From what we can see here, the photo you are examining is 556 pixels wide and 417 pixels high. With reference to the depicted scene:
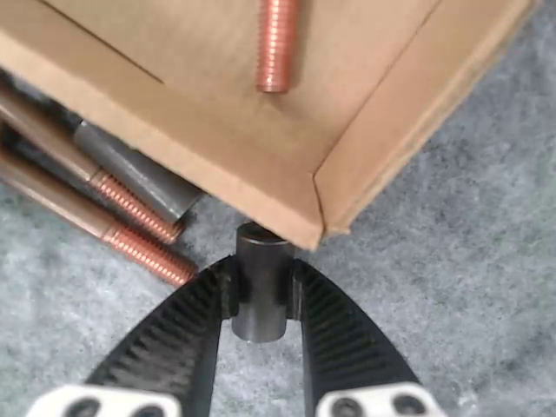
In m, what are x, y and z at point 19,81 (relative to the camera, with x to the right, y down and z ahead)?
(-0.072, -0.035, 0.113)

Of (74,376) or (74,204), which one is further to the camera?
(74,376)

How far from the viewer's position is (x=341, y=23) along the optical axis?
109 mm

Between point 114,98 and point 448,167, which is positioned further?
point 448,167

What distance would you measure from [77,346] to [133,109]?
104 millimetres

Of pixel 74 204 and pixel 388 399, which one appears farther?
pixel 74 204

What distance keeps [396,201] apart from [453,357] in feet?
0.217

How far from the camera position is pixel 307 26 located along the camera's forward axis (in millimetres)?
109

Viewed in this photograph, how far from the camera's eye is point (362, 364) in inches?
3.38

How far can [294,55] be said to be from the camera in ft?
0.365

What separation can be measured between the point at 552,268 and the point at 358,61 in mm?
99

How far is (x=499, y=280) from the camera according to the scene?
0.453 feet

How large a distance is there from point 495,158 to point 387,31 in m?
0.053

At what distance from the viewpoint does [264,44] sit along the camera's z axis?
0.103 m

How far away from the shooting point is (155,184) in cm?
11.1

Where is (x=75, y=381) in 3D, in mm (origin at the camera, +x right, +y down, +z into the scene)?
(-74, 66, 148)

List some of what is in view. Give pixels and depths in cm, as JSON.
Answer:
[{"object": "cardboard box", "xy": [261, 186], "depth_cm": 8.5}, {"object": "dark sleeve", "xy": [261, 305], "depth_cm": 12.1}, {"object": "bolt", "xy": [274, 44], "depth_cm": 10.2}]

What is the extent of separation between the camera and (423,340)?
0.145 metres
